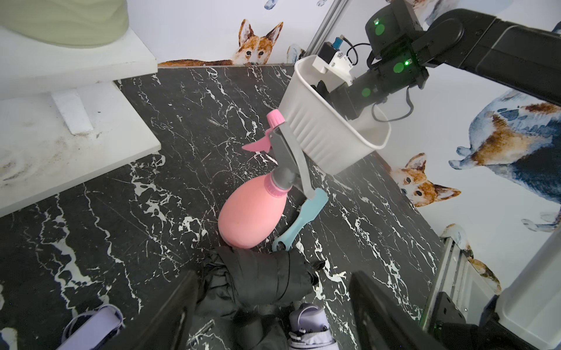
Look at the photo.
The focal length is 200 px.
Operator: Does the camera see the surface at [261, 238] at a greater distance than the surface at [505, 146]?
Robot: No.
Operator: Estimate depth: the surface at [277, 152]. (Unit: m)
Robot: 0.198 metres.
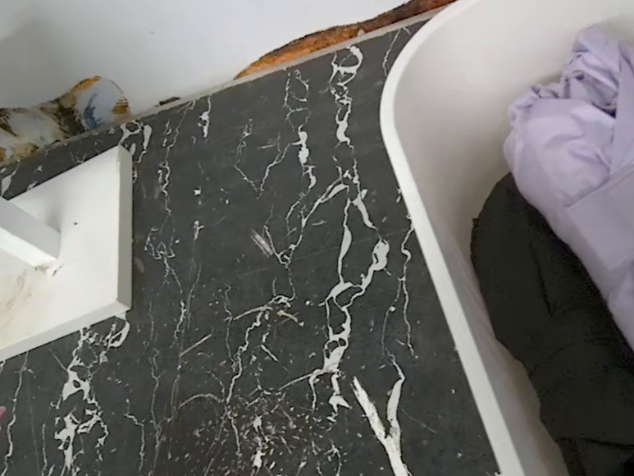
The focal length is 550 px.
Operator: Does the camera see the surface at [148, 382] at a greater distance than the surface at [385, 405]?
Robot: Yes.
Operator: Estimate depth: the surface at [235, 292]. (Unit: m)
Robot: 0.407 metres.
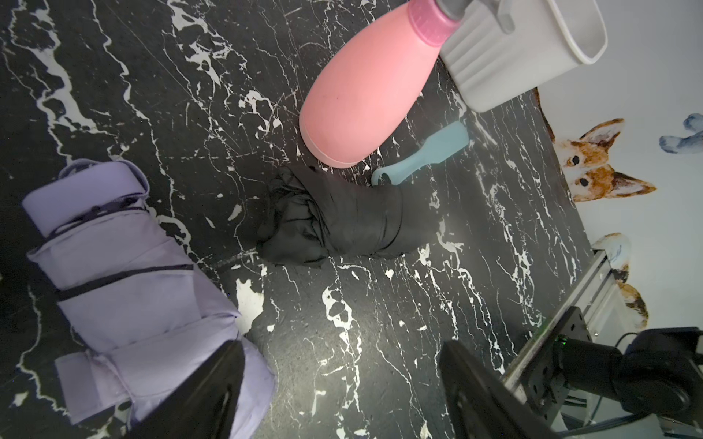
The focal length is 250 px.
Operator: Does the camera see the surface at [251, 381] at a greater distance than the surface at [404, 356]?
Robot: No.
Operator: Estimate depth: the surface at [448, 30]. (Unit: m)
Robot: 0.142 metres.
